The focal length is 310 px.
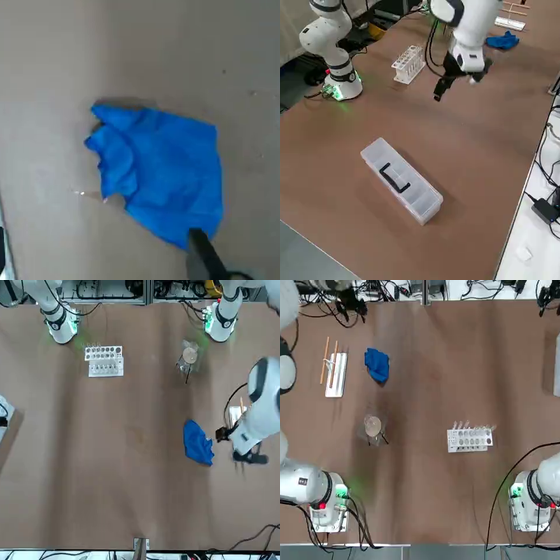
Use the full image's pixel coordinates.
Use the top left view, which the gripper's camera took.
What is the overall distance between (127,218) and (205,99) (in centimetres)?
17.9

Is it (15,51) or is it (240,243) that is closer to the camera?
(15,51)

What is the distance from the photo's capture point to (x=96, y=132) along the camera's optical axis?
351 millimetres

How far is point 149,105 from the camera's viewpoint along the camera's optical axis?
36.8 centimetres

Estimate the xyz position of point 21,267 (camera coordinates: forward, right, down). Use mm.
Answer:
(403, -158, 170)

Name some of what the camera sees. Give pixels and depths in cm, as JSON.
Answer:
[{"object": "rag", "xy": [165, 172], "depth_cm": 35.6}]

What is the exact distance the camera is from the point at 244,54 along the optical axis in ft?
1.187

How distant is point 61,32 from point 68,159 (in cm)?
14.9

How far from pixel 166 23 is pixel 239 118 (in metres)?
0.142

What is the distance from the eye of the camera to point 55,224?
39.3cm

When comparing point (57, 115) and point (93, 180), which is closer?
point (57, 115)

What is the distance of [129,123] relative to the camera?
0.346 meters

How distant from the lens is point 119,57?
351 millimetres

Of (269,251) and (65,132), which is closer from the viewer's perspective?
(65,132)

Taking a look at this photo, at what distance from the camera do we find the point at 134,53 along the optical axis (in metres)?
0.351

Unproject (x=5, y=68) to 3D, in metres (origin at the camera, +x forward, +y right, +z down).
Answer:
(0.341, -0.155, -0.082)

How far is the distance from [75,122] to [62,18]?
11.8cm

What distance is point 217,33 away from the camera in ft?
1.160
